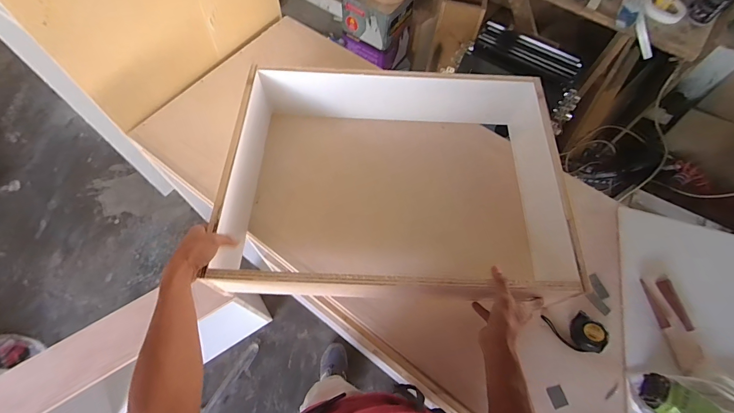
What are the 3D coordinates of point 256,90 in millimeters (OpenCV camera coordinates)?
(-253, -266, 790)

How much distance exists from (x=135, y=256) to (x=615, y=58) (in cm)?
218.3

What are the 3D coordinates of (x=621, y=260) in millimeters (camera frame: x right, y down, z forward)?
(535, 114, 726)

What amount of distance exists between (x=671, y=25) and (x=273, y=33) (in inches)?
48.03

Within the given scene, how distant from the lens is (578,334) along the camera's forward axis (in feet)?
2.179

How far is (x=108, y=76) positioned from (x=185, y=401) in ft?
2.353

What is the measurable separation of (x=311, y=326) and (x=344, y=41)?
1233mm

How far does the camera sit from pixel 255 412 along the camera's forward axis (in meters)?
1.294

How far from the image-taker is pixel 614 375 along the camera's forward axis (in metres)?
0.642

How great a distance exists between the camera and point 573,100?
1315 mm

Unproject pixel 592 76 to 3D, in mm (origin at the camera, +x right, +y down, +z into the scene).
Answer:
(964, -557, 1475)

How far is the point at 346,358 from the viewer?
1.362 metres

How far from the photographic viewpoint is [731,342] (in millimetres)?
871

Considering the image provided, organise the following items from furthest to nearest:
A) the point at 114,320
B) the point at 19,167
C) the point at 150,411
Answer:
1. the point at 19,167
2. the point at 114,320
3. the point at 150,411

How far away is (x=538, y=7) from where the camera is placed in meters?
1.911

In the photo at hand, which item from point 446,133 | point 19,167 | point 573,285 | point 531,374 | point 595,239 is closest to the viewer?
point 573,285

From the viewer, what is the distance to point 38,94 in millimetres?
1903

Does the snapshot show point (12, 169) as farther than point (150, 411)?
Yes

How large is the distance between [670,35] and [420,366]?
47.94 inches

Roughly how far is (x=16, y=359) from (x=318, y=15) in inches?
89.93

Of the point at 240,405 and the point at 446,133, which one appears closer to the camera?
the point at 446,133

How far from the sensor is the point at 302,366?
1.373 meters

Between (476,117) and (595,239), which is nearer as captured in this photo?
(595,239)
